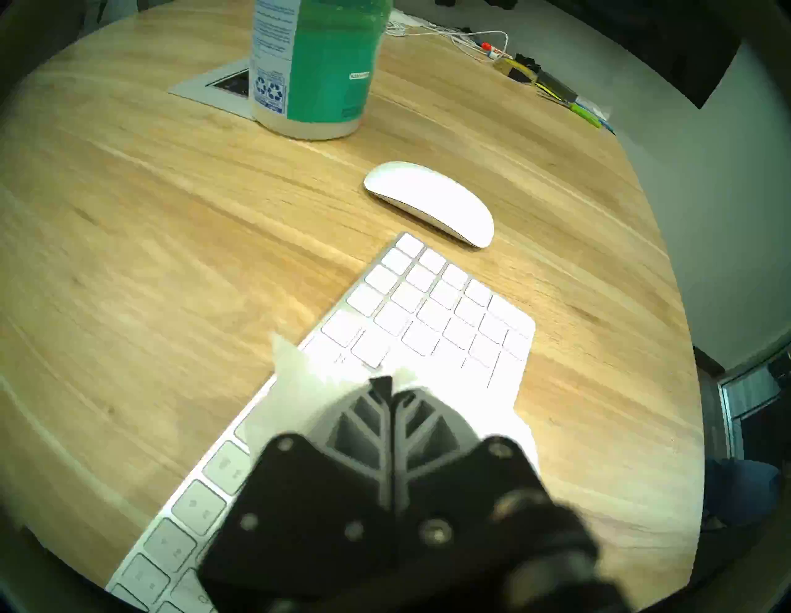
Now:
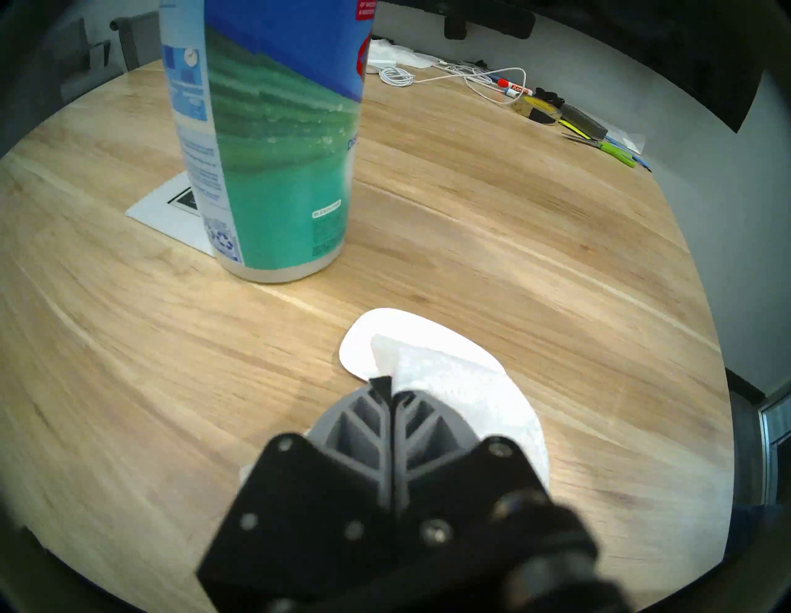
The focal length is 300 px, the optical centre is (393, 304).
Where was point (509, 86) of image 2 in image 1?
[492, 49]
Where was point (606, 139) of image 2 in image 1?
[576, 102]
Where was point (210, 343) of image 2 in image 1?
[256, 169]
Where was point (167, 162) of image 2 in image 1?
[201, 63]
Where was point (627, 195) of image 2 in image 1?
[591, 143]
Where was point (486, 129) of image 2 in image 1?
[472, 76]
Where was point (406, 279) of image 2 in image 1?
[411, 154]
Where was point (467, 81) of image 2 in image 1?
[454, 41]
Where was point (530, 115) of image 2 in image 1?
[510, 74]
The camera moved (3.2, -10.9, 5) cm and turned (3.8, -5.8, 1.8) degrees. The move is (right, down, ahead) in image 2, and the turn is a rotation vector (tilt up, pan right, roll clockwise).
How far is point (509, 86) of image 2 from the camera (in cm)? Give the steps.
Same point in image 1: (492, 49)
Lens distortion: too large to triangulate
Depth by eye: about 68.0 cm
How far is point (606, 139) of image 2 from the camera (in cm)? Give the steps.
Same point in image 1: (576, 102)
Lens distortion: too large to triangulate
Depth by eye: about 62.9 cm
